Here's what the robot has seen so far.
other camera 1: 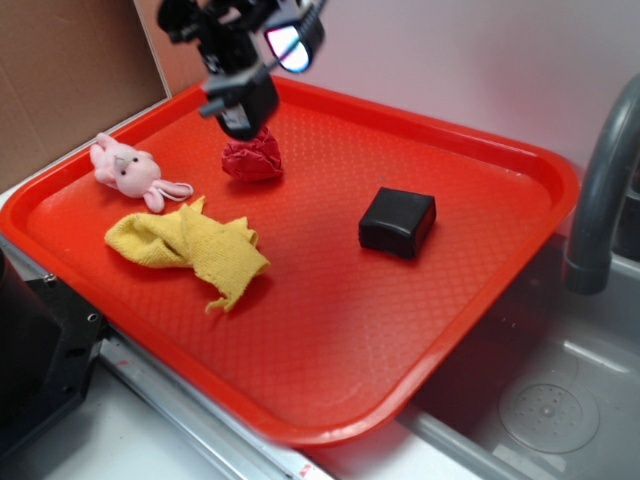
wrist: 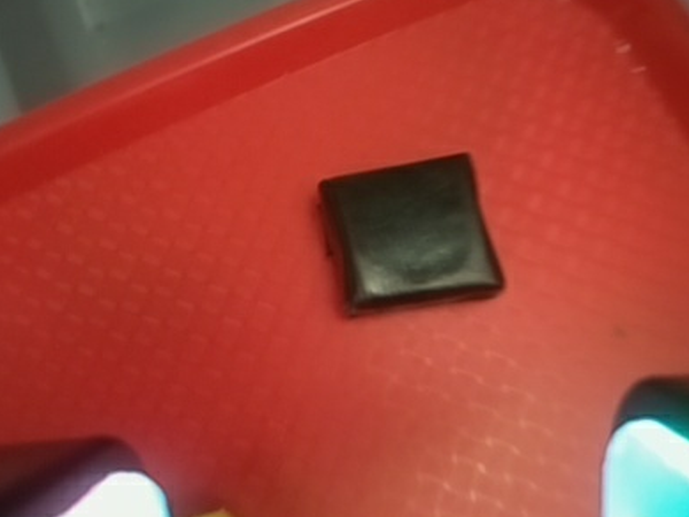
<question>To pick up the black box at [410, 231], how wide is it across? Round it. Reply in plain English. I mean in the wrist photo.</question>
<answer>Around 0.04 m, I'd say.</answer>
